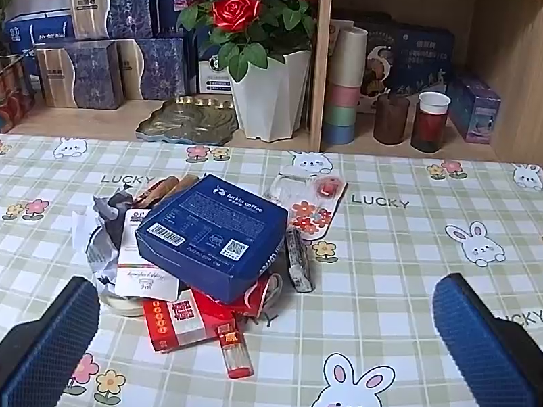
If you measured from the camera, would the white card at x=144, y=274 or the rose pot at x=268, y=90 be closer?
white card

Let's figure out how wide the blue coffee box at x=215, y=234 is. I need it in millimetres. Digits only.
140

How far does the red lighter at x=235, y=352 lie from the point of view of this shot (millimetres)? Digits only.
395

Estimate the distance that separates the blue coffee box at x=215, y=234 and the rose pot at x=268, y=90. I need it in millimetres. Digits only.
394

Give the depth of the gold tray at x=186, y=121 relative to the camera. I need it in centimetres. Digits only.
90.9

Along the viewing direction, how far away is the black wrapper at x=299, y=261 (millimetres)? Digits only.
463

